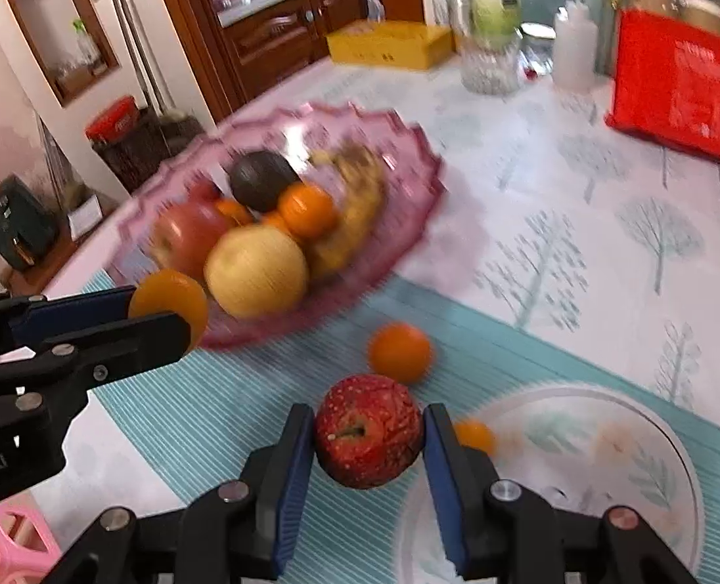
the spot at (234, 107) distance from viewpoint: 122.3 centimetres
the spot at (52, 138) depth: 112.6 centimetres
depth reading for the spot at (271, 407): 26.2 centimetres
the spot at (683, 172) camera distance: 33.5 centimetres
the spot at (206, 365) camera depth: 29.1 centimetres
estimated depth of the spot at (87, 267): 40.1 centimetres
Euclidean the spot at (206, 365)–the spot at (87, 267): 25.0 centimetres
